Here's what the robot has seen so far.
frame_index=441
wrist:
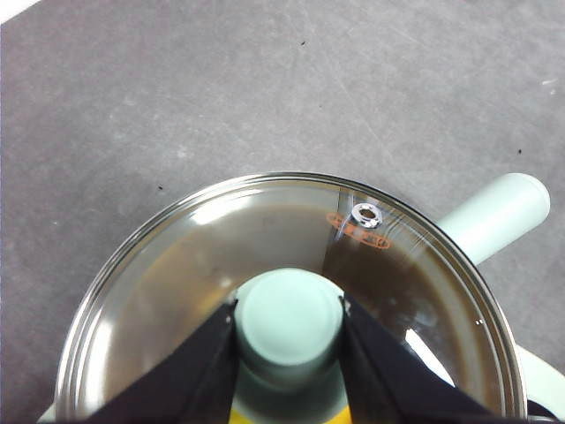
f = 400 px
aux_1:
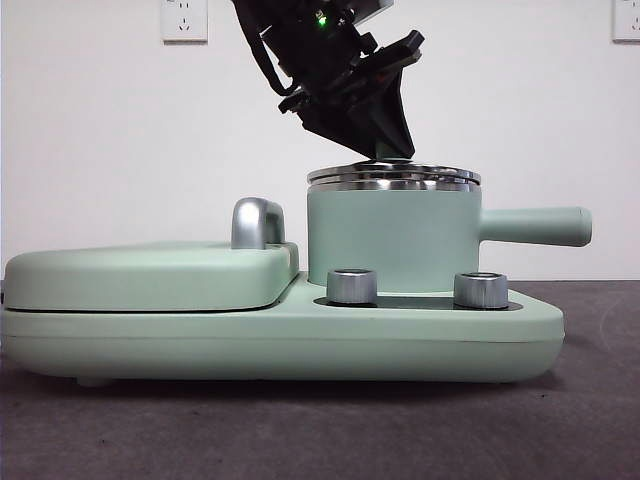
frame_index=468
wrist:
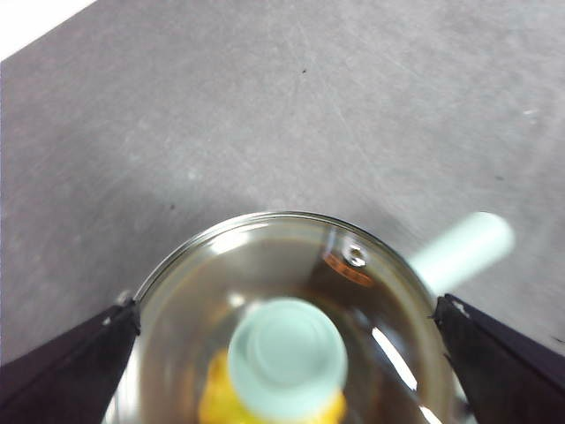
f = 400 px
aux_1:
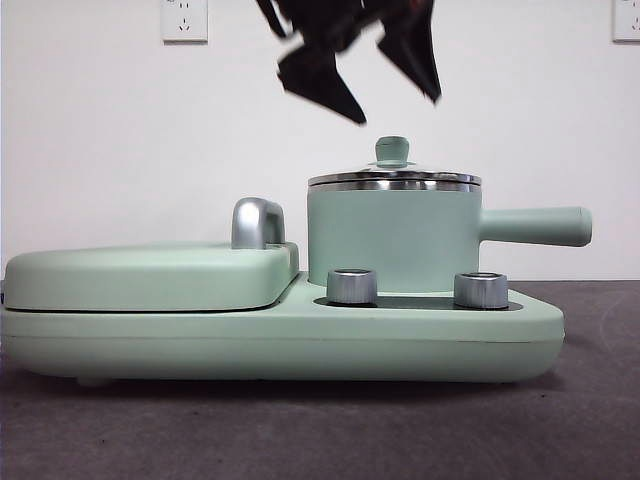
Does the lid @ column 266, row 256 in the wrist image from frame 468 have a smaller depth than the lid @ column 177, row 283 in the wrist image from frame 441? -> no
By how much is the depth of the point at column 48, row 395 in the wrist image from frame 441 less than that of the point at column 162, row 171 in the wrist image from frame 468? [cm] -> 13.0 cm
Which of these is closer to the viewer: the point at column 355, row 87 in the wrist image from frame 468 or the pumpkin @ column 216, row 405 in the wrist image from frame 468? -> the pumpkin @ column 216, row 405 in the wrist image from frame 468
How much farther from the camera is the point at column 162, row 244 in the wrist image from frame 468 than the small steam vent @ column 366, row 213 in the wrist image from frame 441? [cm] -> 19.2 cm
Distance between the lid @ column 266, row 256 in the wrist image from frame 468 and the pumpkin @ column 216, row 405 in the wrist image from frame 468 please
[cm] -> 7.6 cm
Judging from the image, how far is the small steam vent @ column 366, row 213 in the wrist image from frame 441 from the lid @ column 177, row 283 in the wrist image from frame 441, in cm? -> 8.4 cm
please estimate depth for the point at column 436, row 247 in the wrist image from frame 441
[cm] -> 16.3 cm
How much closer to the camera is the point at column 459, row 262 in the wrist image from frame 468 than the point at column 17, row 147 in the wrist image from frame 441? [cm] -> 12.4 cm
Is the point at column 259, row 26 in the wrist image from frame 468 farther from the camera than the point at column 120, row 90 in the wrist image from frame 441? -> yes
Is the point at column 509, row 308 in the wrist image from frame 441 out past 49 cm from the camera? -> no
